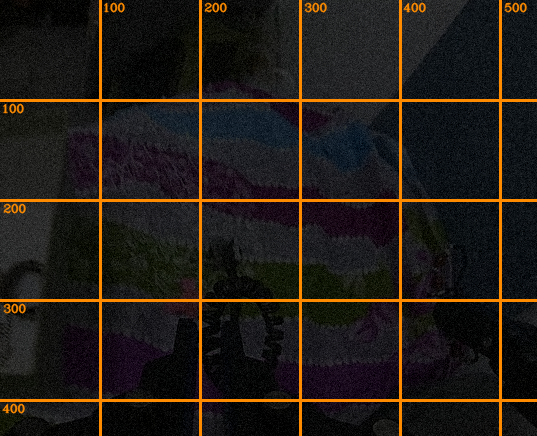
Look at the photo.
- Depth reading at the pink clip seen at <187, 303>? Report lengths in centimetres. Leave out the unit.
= 27.7
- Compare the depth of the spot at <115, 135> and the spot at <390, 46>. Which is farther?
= spot at <390, 46>
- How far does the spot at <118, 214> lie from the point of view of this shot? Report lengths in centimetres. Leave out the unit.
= 29.6
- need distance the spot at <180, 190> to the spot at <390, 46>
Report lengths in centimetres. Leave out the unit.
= 46.5
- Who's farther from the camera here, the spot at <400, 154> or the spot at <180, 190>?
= spot at <400, 154>
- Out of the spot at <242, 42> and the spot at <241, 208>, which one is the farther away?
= spot at <242, 42>
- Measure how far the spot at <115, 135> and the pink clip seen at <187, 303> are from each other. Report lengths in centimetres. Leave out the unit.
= 19.1
